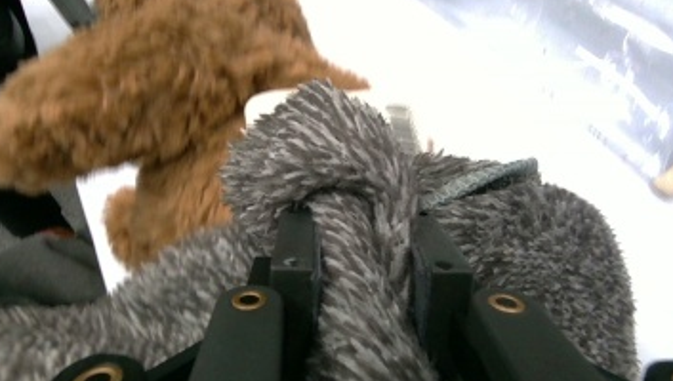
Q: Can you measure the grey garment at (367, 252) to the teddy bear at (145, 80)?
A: Around 0.124 m.
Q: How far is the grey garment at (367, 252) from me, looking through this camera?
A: Around 0.084 m.
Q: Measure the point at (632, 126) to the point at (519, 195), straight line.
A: Around 0.200 m.
